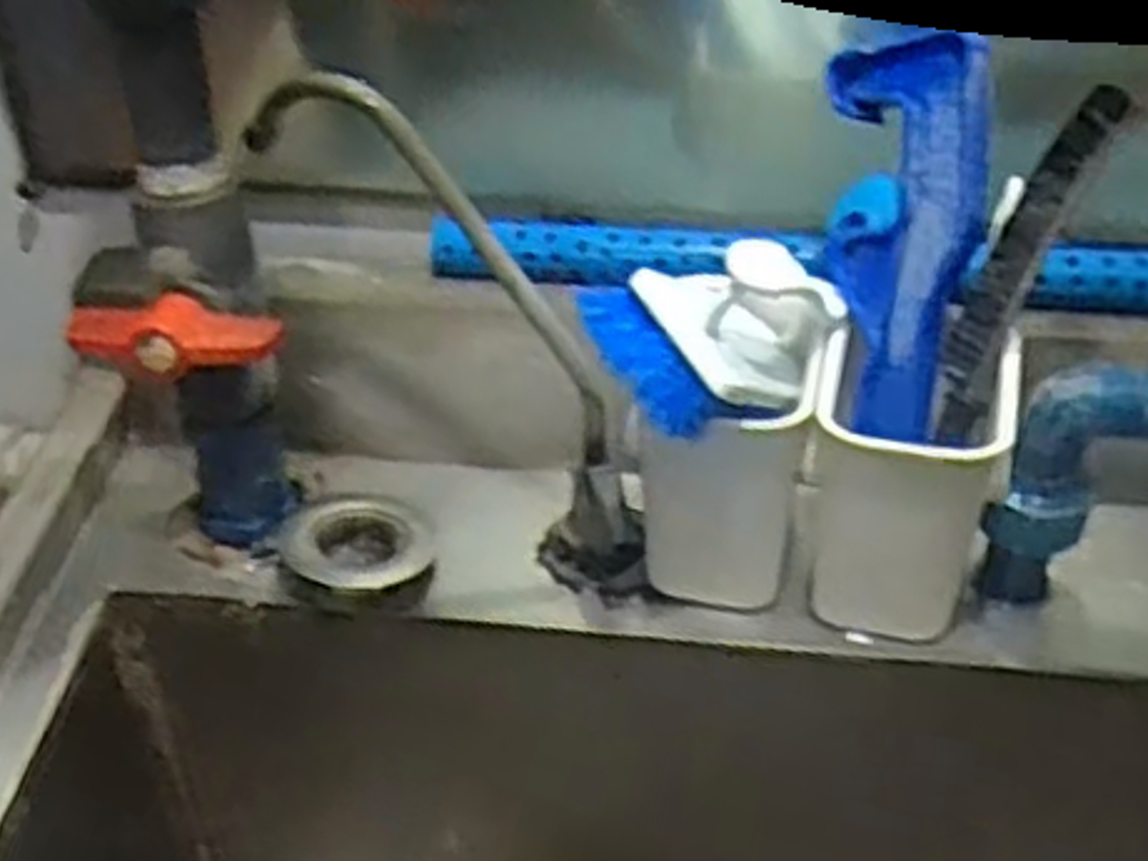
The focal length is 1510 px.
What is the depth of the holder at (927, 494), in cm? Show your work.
Edges: (846, 328), (836, 628)
True size ≈ 12.1 cm
Size in pixels = √((846 − 836)² + (628 − 328)²) = 300 px
Depth = focal length × true size / size in pixels = 1510 × 12.1 / 300 = 60.9 cm
